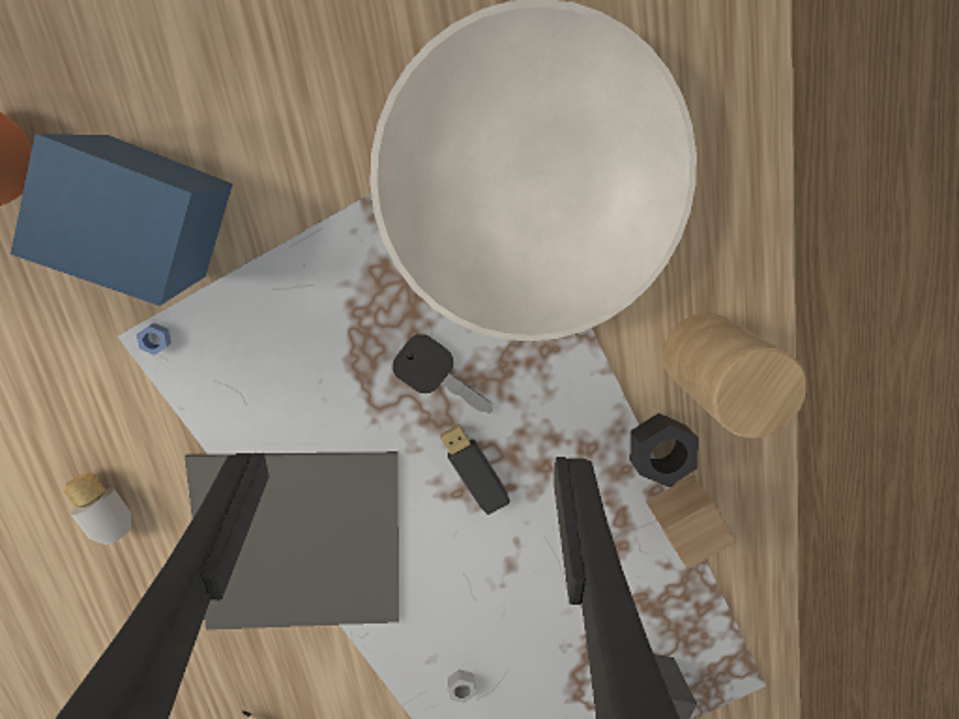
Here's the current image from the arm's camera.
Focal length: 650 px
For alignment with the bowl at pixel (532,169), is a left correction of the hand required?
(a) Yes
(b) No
(b) No

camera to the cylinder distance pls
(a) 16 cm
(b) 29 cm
(b) 29 cm

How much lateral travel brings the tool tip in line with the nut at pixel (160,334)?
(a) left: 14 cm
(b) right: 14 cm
(a) left: 14 cm

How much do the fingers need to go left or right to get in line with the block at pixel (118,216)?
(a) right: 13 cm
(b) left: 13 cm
(b) left: 13 cm

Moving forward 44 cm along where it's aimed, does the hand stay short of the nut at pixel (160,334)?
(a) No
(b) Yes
(a) No

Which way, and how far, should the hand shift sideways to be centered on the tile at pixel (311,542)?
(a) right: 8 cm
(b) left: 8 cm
(b) left: 8 cm

